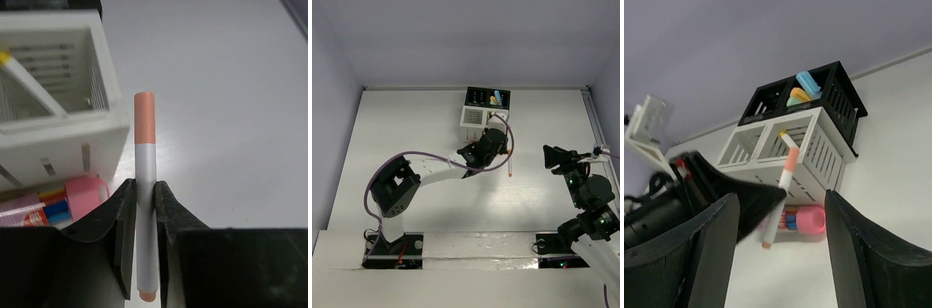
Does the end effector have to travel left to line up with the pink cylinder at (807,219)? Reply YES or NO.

NO.

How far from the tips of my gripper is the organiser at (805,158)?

243 millimetres.

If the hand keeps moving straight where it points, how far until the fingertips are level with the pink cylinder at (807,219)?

133 millimetres.

